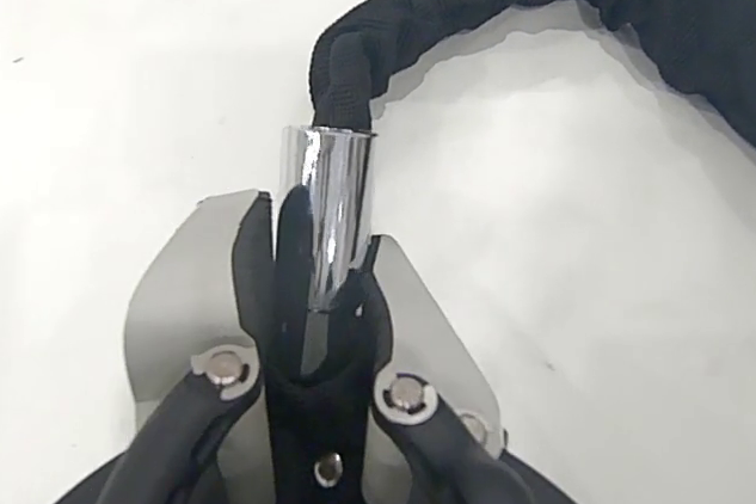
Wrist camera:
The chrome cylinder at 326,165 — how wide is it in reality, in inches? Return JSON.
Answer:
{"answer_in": 0.7}
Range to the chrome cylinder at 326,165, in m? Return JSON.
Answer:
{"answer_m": 0.121}
